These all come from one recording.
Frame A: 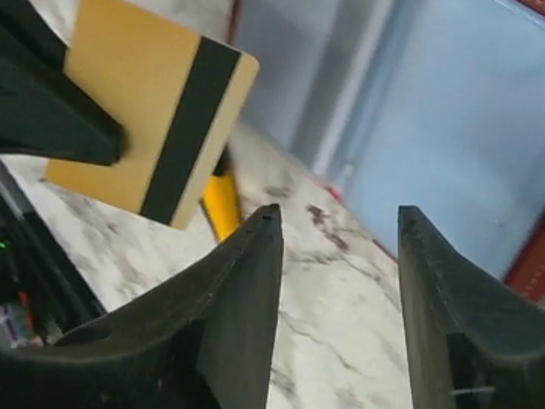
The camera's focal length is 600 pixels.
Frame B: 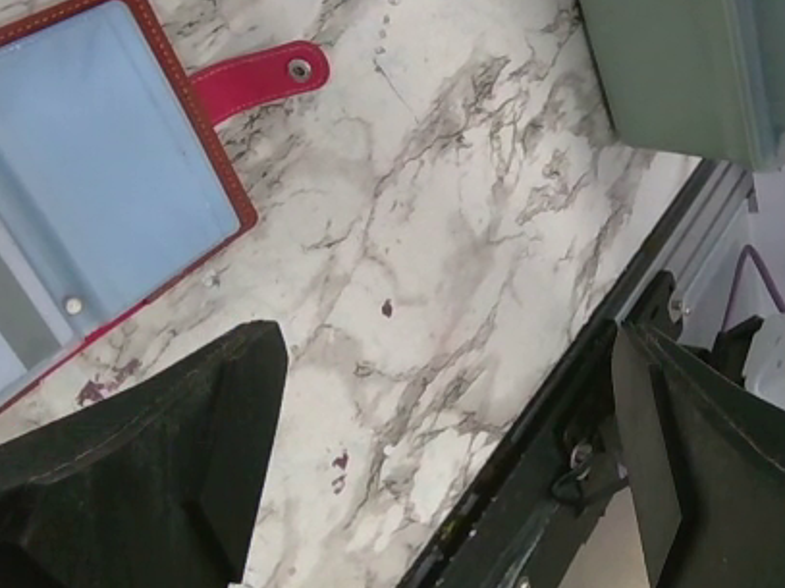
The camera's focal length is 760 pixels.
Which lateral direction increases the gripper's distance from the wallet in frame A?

left

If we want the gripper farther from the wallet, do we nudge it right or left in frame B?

right

